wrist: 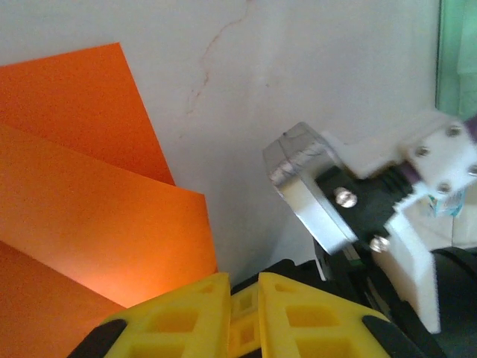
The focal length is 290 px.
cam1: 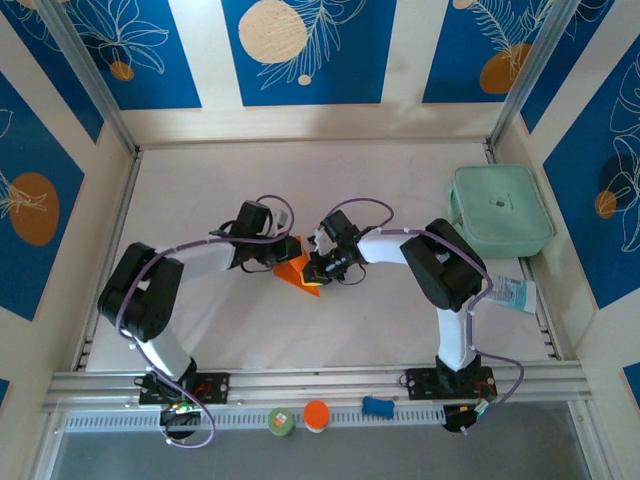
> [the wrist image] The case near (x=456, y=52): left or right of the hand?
Measured against the claw, the case near (x=456, y=52) lies right.
